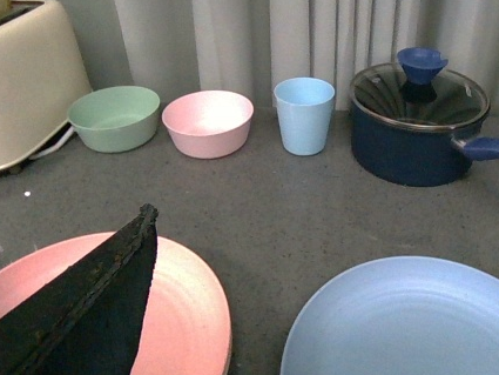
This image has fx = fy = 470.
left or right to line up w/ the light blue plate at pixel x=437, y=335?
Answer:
Right for the light blue plate at pixel x=437, y=335.
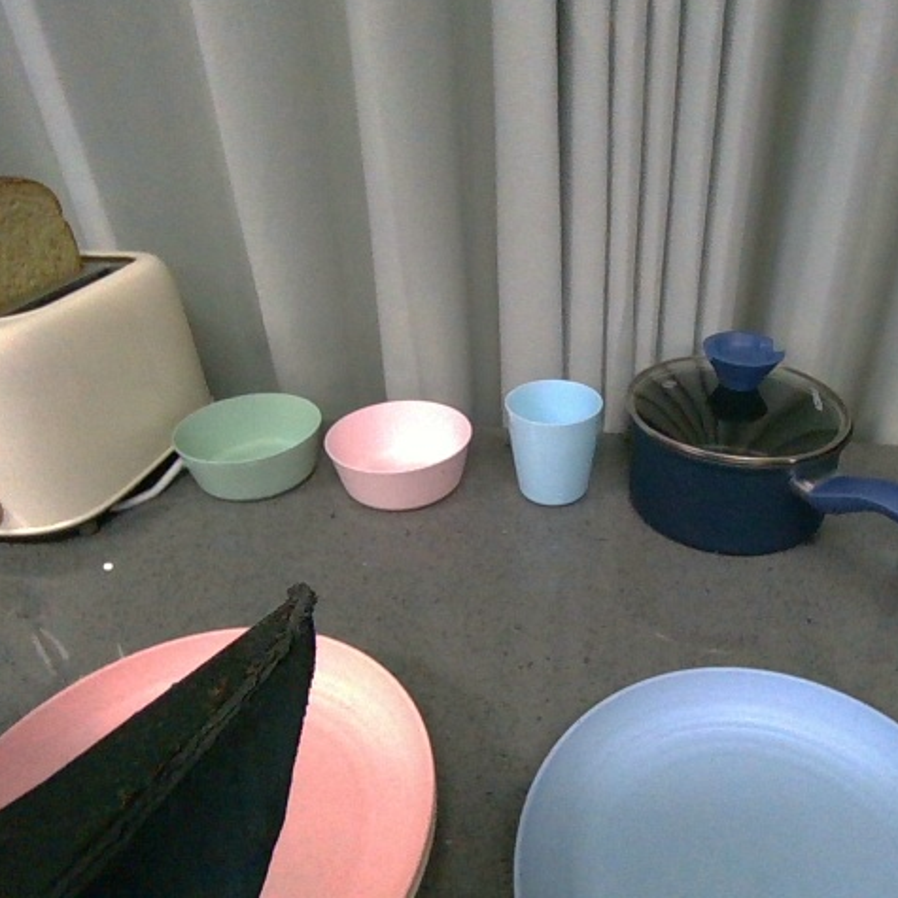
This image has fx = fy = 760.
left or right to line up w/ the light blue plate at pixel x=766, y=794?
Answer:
Right for the light blue plate at pixel x=766, y=794.
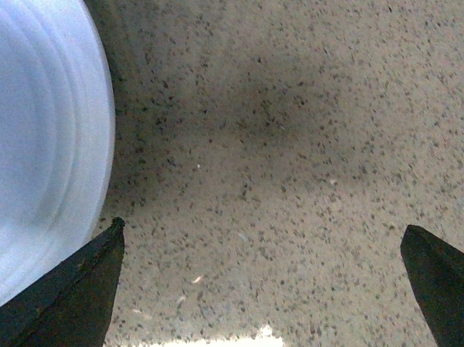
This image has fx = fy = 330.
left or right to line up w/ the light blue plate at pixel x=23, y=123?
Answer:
Left for the light blue plate at pixel x=23, y=123.
